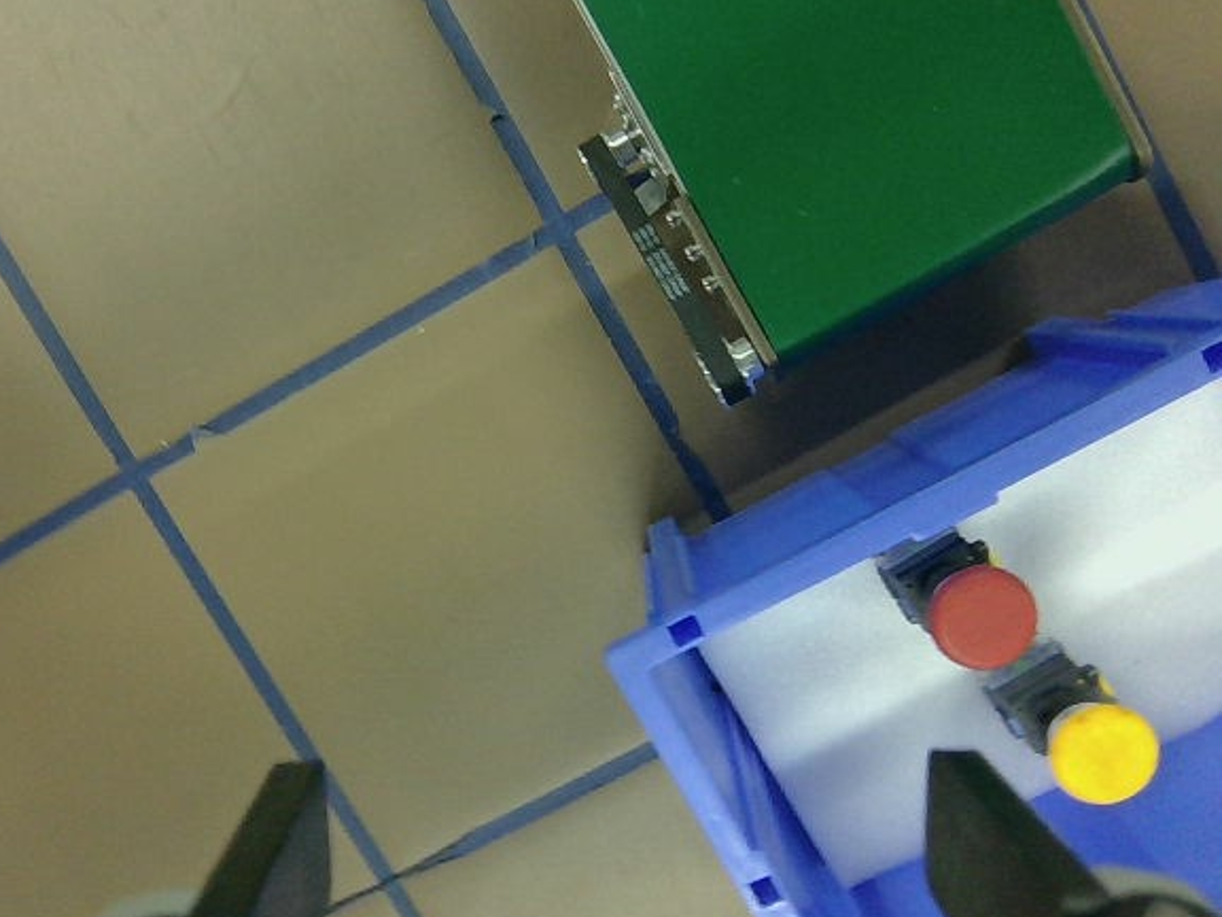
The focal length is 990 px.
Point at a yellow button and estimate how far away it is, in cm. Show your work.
Pixel: (1102, 746)
Edge pixels: (1049, 753), (1159, 753)
Size in pixels = 1159 - 1049 = 110 px
Physical size: about 4.4 cm
Distance = focal length * physical size / size in pixels = 990 * 4.4 / 110 = 39.6 cm
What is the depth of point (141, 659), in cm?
52.0
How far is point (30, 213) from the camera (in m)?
0.491
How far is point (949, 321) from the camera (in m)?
0.454
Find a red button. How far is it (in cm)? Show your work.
Pixel: (983, 612)
Edge pixels: (928, 616), (1036, 616)
Size in pixels = 1036 - 928 = 108 px
Physical size: about 4.3 cm
Distance = focal length * physical size / size in pixels = 990 * 4.3 / 108 = 39.4 cm
